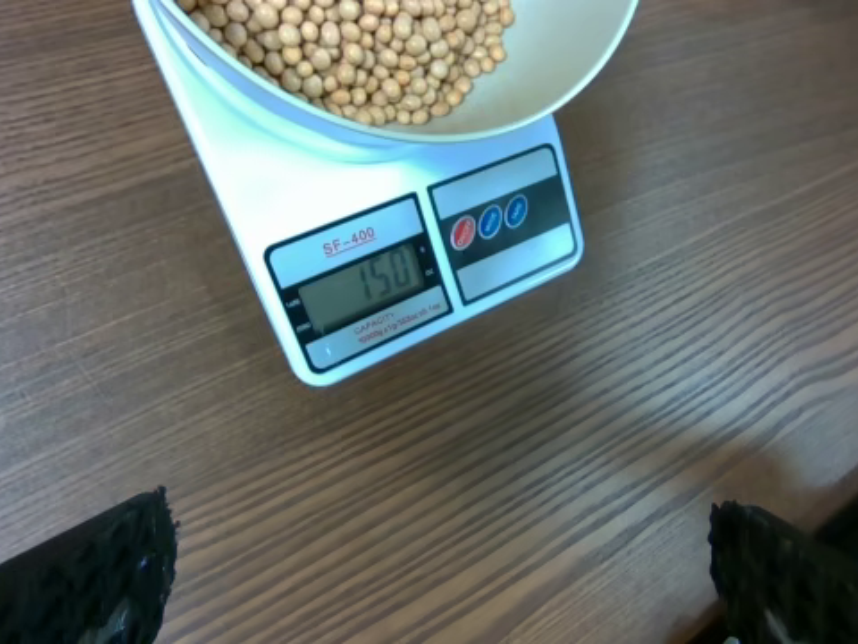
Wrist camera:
**Question:** State the distance between the gripper fingertips and the scale at (397, 233). Report lengths in centimeters.
**Answer:** 16.6 cm.

**Question:** For this image, determine the depth of the display at (351, 294). Report lengths in centimeters.
**Answer:** 23.9 cm.

**Question:** does the tool need to go right to center on the display at (351, 294)
**Answer:** No.

